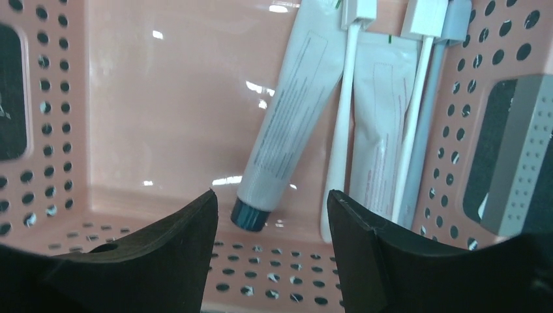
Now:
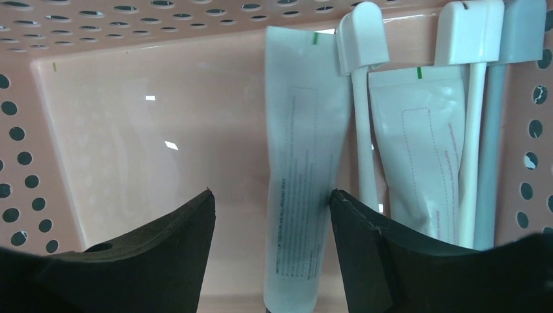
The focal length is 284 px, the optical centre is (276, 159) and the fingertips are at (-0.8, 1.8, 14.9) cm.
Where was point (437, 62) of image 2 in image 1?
[403, 31]
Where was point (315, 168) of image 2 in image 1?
[309, 89]
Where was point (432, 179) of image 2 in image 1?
[387, 112]
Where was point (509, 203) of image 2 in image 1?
[436, 138]
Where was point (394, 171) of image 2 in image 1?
[362, 103]
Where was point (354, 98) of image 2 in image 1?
[347, 47]
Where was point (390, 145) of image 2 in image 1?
[362, 84]
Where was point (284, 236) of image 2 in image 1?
[269, 134]
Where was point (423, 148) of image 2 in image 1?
[384, 91]
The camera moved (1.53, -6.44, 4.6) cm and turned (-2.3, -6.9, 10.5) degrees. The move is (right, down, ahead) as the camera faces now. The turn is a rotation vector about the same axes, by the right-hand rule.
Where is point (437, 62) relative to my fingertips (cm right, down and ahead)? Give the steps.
Same point in image 1: (403, 31)
Lens distortion: small
Without the rotation = (403, 31) rotated by (2.3, 6.9, -10.5) degrees = (420, -17)
Shift in y = -17 − 62 = -79 px
Pixels from centre = -17 − 159 = -176 px
Depth = (focal length × move down − pixels from centre × move ahead) / shift = (284 × (-6.44) − (-176) × 4.6) / (-79) = (-1828.96 − (-809.6)) / (-79) = -1019.36 / (-79) = 12.9 cm
Right of the camera = (x − centre x) × depth / focal length = (437 − 276) × 12.9 / 284 = 7.3 cm
Down from the camera = (y − centre y) × depth / focal length = (62 − 159) × 12.9 / 284 = -4.4 cm
Offset = (right, down, depth) − fingertips = (7.3, -4.4, 12.9) − (-0.8, 1.8, 14.9) = (8.1, -6.2, -2.0) cm
Between the fingers? no
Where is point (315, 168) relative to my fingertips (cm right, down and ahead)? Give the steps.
Same point in image 1: (309, 89)
Lens distortion: small
Without the rotation = (309, 89) rotated by (2.3, 6.9, -10.5) degrees = (330, 67)
Shift in y = 67 − 168 = -101 px
Pixels from centre = 67 − 159 = -92 px
Depth = (focal length × move down − pixels from centre × move ahead) / shift = (284 × (-6.44) − (-92) × 4.6) / (-101) = (-1828.96 − (-423.2)) / (-101) = -1405.76 / (-101) = 13.9 cm
Right of the camera = (x − centre x) × depth / focal length = (315 − 276) × 13.9 / 284 = 1.9 cm
Down from the camera = (y − centre y) × depth / focal length = (168 − 159) × 13.9 / 284 = 0.4 cm
Offset = (right, down, depth) − fingertips = (1.9, 0.4, 13.9) − (-0.8, 1.8, 14.9) = (2.7, -1.4, -1.0) cm
Between the fingers? maybe
